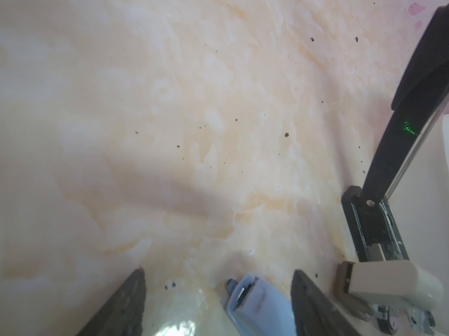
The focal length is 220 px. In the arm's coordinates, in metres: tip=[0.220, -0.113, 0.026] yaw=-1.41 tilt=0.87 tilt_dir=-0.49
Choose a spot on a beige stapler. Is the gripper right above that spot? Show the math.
Beige stapler: pixel (392, 282)
Spot straight below the gripper: (187, 270)
Offset right in the picture ≈ 0.120 m
Offset up in the picture ≈ -0.015 m
Picture right, in the arm's axes = (cos(yaw), sin(yaw)) = (cos(-1.41), sin(-1.41)) = (0.160, -0.987)
Picture up, in the arm's axes = (-sin(yaw), cos(yaw)) = (0.987, 0.160)
Move = offset right × picture right + offset up × picture up = 0.120 × (0.160, -0.987) + (-0.015) × (0.987, 0.160) = (0.004, -0.121) m
Goal = tip + move = (0.220, -0.113) + (0.004, -0.121) = (0.224, -0.234) m
Distance to move = √(0.004² + (-0.121)²) = 0.121 m
Lined up (within 0.02 m)? 0.121 ≥ 0.02, so no
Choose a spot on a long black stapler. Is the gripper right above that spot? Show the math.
Long black stapler: pixel (412, 98)
Spot straight below the gripper: (187, 270)
Offset right in the picture ≈ 0.139 m
Offset up in the picture ≈ 0.099 m
Picture right, in the arm's axes = (cos(yaw), sin(yaw)) = (cos(-1.41), sin(-1.41)) = (0.160, -0.987)
Picture up, in the arm's axes = (-sin(yaw), cos(yaw)) = (0.987, 0.160)
Move = offset right × picture right + offset up × picture up = 0.139 × (0.160, -0.987) + 0.099 × (0.987, 0.160) = (0.120, -0.121) m
Goal = tip + move = (0.220, -0.113) + (0.120, -0.121) = (0.340, -0.234) m
Distance to move = √(0.120² + (-0.121)²) = 0.170 m
Lined up (within 0.02 m)? 0.170 ≥ 0.02, so no
